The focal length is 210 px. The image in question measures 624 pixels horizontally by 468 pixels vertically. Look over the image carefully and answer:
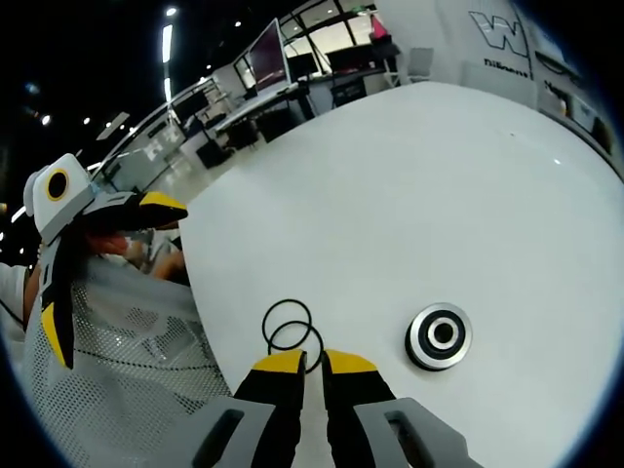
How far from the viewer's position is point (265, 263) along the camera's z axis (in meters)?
0.21

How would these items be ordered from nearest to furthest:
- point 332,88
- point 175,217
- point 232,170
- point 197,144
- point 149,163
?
point 175,217
point 232,170
point 332,88
point 197,144
point 149,163

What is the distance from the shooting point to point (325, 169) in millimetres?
287

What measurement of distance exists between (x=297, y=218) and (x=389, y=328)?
6.06 inches

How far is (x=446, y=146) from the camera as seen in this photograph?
24.2cm

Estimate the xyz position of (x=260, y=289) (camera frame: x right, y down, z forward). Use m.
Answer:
(-0.051, 0.040, 0.188)

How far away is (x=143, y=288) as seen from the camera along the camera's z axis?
0.19m

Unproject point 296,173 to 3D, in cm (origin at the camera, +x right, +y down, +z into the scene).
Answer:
(-2.8, -11.5, 30.7)

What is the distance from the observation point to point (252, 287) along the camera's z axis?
0.19 metres

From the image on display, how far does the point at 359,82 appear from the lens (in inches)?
57.01

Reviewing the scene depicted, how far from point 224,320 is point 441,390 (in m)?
0.19

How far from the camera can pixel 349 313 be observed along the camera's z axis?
0.15m

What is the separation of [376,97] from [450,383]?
720 mm

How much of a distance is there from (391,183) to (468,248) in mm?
118

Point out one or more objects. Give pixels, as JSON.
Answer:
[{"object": "rings", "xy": [290, 327]}]

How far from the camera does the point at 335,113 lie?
47.6cm

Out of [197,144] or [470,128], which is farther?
[197,144]

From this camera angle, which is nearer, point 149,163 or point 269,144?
point 269,144
